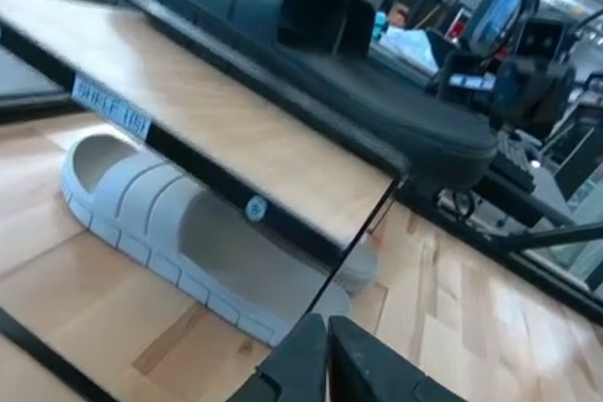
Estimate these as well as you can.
**To aim at the carried slide located at x=232, y=12, where should the TCP go, across and up or down in cm? Don't use digits.**
four centimetres to the left, ten centimetres up

**Advance the TCP 10 centimetres along its approach direction: would it remain short of the carried slide located at x=232, y=12?**
yes

